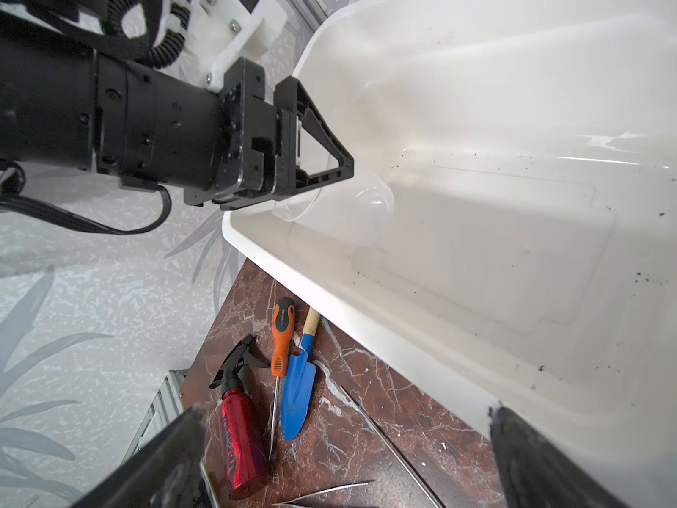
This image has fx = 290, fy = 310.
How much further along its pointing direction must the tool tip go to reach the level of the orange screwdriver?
about 0.276 m
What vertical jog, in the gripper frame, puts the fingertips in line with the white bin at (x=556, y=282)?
down 0.040 m
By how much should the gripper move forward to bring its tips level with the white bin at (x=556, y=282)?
about 0.143 m
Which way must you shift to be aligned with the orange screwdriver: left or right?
left
